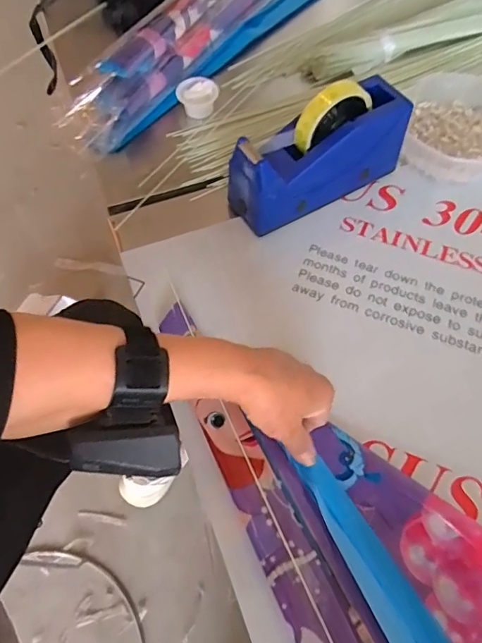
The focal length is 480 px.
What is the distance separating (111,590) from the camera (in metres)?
0.765

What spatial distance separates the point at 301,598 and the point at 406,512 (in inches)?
4.27

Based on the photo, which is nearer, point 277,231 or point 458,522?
point 458,522

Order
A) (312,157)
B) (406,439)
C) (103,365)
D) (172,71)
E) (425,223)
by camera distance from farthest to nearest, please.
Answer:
1. (172,71)
2. (425,223)
3. (312,157)
4. (406,439)
5. (103,365)

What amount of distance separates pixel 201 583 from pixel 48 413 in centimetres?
59.8

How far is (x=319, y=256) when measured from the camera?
0.531 metres

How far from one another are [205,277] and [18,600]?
24.96 inches

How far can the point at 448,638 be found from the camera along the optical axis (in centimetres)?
36.0

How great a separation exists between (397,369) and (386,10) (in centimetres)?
62.4

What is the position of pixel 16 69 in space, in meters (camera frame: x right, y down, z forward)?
(-0.551, -0.619, 1.178)

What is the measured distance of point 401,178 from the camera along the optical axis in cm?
59.3

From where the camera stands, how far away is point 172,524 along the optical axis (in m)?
0.804

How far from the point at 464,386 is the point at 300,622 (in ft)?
0.836

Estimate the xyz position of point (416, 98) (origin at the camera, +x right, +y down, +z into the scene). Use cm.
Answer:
(23.0, -29.2, 62.8)

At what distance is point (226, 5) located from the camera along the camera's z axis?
2.311 ft

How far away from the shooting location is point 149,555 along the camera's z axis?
78.8 centimetres

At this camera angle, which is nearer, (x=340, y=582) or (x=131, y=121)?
(x=340, y=582)

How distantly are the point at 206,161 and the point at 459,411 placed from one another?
0.408m

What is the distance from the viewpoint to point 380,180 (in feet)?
1.927

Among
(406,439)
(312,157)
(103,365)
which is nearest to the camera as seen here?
(103,365)

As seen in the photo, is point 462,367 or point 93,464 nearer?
point 93,464

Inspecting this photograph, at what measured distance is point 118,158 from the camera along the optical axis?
119.2cm

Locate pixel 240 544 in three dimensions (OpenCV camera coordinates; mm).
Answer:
(0, 181, 389)
